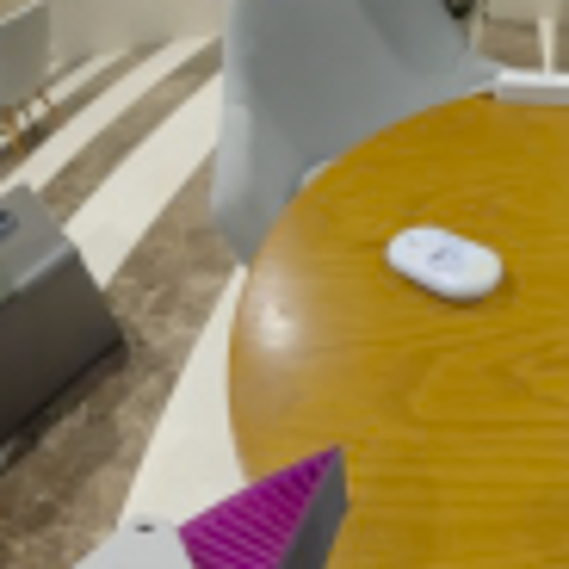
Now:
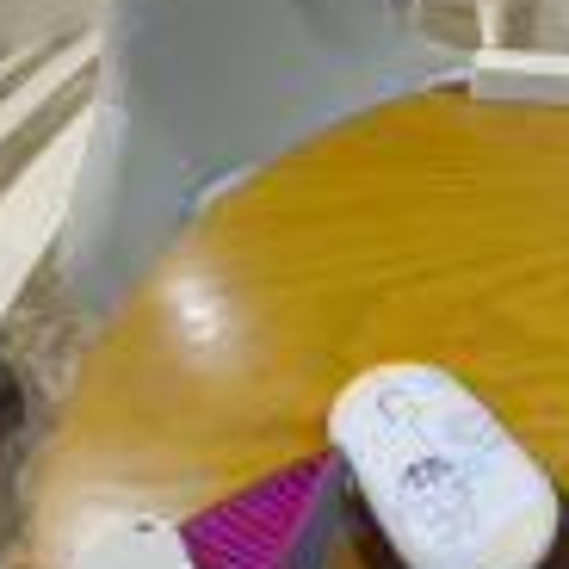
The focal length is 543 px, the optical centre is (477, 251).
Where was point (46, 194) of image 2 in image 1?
[145, 183]
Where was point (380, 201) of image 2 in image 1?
[437, 156]
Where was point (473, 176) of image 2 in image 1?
[490, 144]
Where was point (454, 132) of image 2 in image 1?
[483, 121]
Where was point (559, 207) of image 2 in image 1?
[536, 159]
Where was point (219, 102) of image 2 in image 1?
[319, 105]
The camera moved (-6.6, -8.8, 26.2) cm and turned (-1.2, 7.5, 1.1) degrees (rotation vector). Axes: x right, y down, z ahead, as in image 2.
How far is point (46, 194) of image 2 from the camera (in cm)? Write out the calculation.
Match in image 1: (145, 183)
Lens distortion: too large to triangulate
Estimated depth ≈ 154.6 cm
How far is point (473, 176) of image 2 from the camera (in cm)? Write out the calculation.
Match in image 1: (490, 144)
Lens distortion: small
With the camera's turn undone = (490, 144) rotated by (1.2, -7.5, -1.1) degrees = (416, 132)
Shift in x = 416 - 473 = -57 px
Pixels from centre = 416 - 477 = -61 px
Depth = (focal length × move right - pixels from centre × move ahead) / shift = (543 × (-6.6) - (-61) × 26.2) / (-57) = (-3583.8 - (-1598.2)) / (-57) = -1985.6 / (-57) = 34.8 cm
